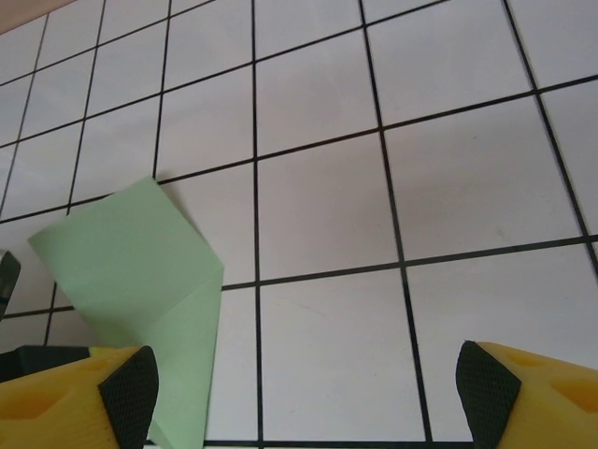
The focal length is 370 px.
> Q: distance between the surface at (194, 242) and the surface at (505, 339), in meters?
0.22
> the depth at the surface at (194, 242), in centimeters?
29
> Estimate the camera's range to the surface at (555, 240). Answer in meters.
0.21
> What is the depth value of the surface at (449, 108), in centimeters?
25
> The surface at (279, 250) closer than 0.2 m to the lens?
nope
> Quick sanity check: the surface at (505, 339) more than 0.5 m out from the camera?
nope
